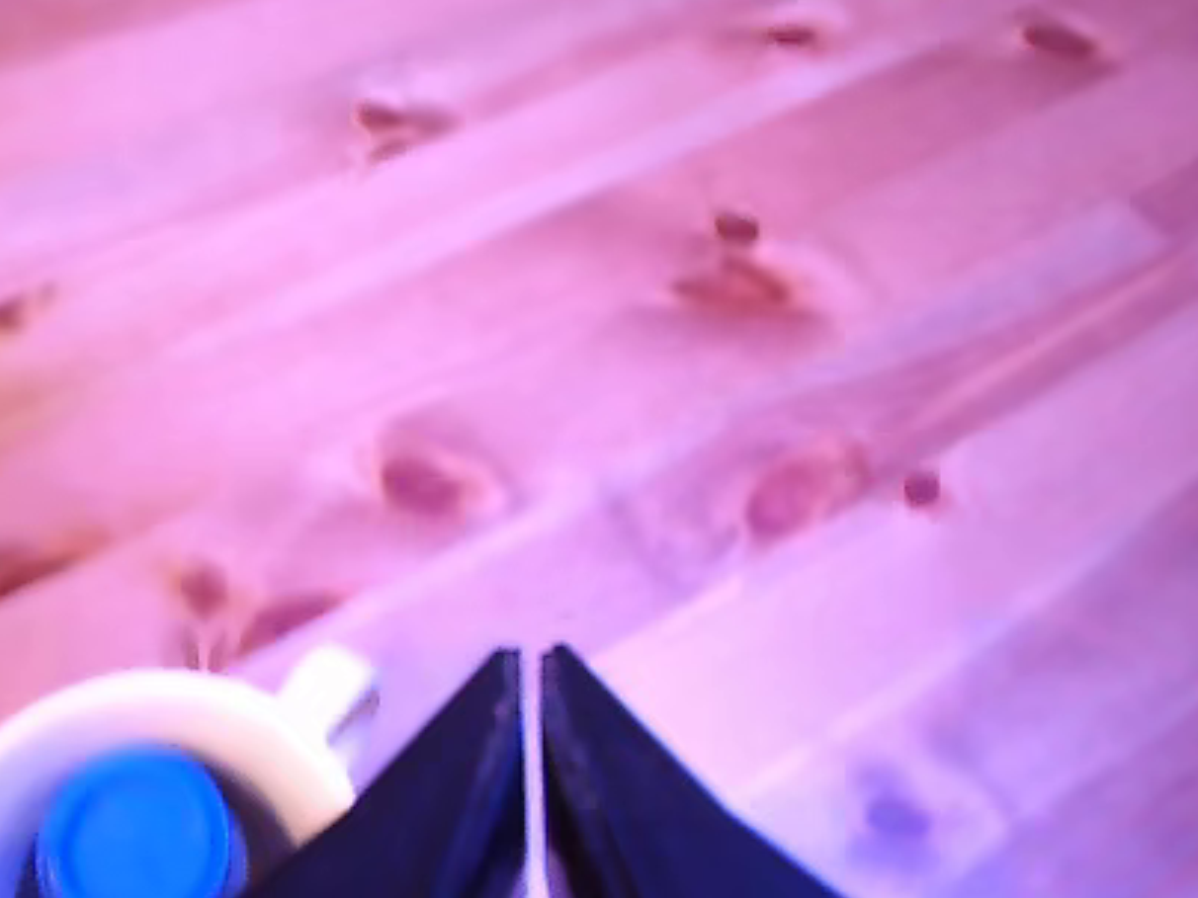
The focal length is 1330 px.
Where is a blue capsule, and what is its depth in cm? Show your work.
Position in the image: (131, 843)
Edges: (37, 868), (238, 819)
Apparent size = sqrt((238 - 37)^2 + (868 - 819)^2) = 207 px
Real size ≈ 3.8 cm
Depth = focal length * real size / apparent size = 1330 * 3.8 / 207 = 24.4 cm
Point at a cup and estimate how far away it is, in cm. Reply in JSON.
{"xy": [7, 760], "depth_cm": 25.2}
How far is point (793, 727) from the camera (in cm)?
35.4
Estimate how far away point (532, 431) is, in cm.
40.2
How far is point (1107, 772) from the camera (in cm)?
35.5
